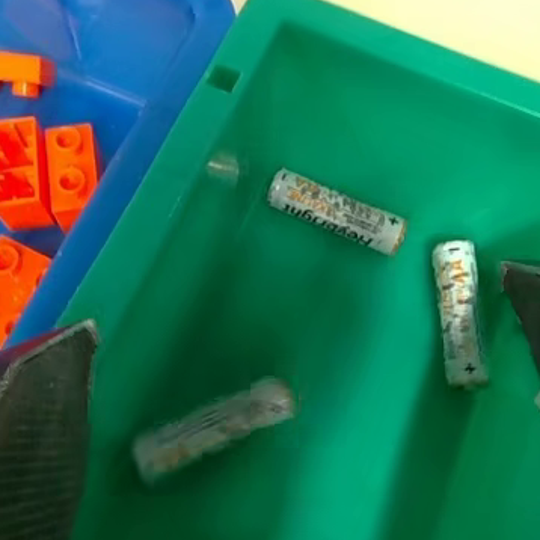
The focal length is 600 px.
Query: width of the slim grey-silver cylindrical battery at (296, 195) in cm? Answer in a sentence.
Result: My estimate is 1.3 cm.
Query: The slim grey-silver cylindrical battery at (296, 195) — real length in cm? Tell me briefly.
Result: Estimated 4.9 cm.
Query: how far away is the slim grey-silver cylindrical battery at (296, 195) from the camera in this shot
Report lengths in cm. Answer in a sentence.
Result: The depth is 20.6 cm.
